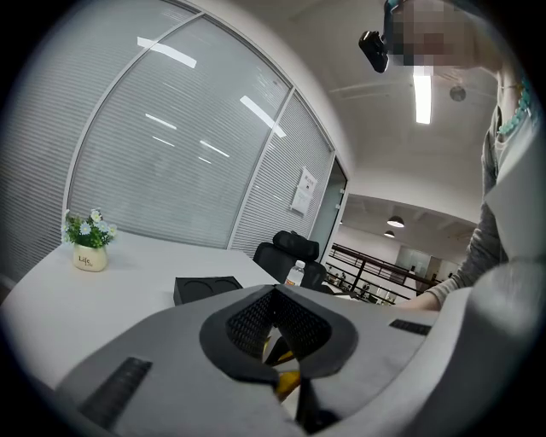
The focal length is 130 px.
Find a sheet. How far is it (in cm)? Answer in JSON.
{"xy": [300, 192], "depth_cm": 140.5}
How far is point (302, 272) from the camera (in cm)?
56.3
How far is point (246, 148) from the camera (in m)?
0.887
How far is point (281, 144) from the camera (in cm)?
109.2
